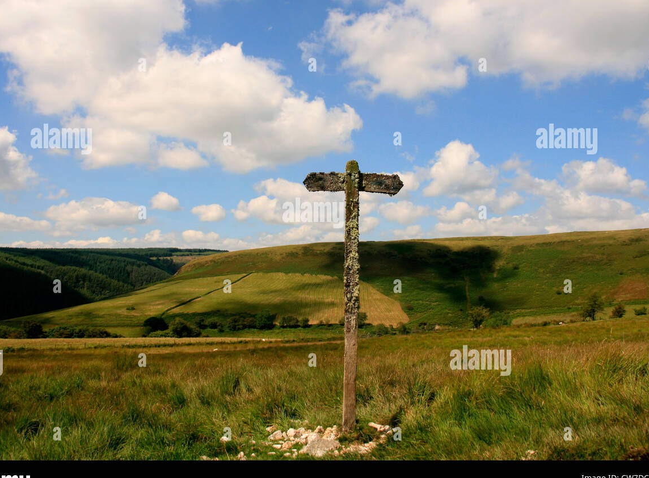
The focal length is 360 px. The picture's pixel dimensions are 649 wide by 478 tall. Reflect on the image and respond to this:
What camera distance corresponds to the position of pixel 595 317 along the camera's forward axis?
72285 millimetres

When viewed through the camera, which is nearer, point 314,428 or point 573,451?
point 573,451

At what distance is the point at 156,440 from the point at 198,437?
670 millimetres

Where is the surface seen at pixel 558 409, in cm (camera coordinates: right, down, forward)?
(304, 221, 481)

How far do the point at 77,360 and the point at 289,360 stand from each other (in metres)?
14.8

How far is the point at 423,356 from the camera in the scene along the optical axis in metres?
11.0

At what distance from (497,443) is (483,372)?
234 cm

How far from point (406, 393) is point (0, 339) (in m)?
77.0

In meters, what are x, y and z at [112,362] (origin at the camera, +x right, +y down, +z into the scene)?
(-7.76, 4.50, 12.99)

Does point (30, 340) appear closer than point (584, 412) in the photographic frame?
No

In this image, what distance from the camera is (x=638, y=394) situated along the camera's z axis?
4739 millimetres

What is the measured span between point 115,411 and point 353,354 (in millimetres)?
4329

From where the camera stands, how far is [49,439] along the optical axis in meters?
5.01

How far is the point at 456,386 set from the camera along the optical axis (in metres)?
6.00

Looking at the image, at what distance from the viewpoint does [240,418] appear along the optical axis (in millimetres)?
6281

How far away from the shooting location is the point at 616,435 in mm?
3910

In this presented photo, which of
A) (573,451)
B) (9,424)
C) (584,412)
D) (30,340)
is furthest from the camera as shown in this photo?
(30,340)

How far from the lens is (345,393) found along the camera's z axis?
5871mm

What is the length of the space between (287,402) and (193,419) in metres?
1.70

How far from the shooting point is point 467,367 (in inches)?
305

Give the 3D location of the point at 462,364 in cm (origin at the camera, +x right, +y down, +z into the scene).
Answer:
(312, 284, 833)

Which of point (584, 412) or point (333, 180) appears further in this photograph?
point (333, 180)

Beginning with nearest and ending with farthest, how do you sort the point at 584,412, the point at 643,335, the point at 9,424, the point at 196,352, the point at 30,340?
the point at 584,412 < the point at 9,424 < the point at 643,335 < the point at 196,352 < the point at 30,340
